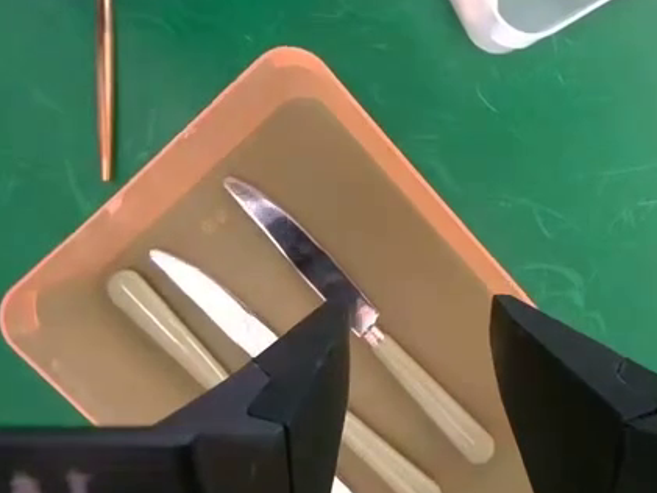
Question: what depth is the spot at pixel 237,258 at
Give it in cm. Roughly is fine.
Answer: 30

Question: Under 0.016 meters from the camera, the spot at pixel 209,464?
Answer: no

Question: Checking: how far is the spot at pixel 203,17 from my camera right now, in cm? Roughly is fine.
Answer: 29

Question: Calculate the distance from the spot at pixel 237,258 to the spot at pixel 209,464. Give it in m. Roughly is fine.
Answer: 0.27

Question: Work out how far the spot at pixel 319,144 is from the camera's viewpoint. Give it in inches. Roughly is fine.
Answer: 11

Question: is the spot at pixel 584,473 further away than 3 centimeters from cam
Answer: yes

